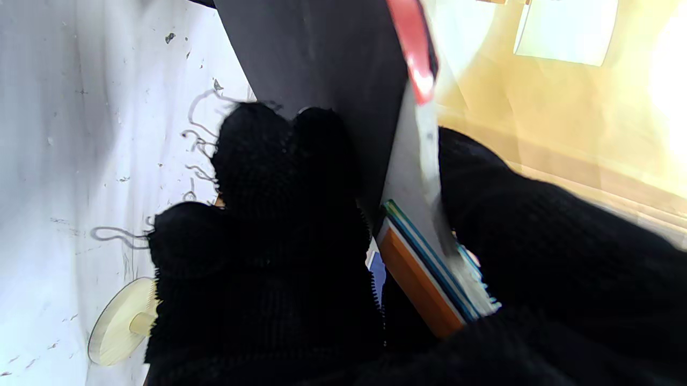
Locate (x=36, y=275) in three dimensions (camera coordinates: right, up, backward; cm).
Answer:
(-20.9, -5.7, -19.7)

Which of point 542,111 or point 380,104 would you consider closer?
point 380,104

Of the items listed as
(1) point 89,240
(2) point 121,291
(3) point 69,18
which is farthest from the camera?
(2) point 121,291

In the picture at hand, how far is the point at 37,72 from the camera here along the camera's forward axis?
16.0 centimetres

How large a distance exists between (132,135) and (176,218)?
0.712ft

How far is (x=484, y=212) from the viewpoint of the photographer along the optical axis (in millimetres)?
69

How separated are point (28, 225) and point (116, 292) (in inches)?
5.12

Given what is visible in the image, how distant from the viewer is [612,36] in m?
0.53

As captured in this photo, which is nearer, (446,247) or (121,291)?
(446,247)

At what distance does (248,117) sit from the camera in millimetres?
80

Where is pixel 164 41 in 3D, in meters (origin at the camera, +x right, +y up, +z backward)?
(-0.148, 0.127, -0.243)

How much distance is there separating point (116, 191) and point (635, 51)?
81.6 cm

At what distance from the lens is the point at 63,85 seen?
17.6 cm

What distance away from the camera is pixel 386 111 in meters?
0.08

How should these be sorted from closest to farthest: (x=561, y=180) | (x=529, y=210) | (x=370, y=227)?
(x=529, y=210), (x=370, y=227), (x=561, y=180)

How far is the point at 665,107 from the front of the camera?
50.8 centimetres

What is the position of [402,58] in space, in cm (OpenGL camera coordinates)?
(1.4, 3.0, -6.5)

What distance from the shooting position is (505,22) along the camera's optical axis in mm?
563

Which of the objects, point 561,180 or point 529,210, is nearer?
point 529,210

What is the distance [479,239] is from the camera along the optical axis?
70 millimetres

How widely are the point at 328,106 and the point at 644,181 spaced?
2.224 feet

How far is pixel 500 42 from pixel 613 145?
0.909 feet

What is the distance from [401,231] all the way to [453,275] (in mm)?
19
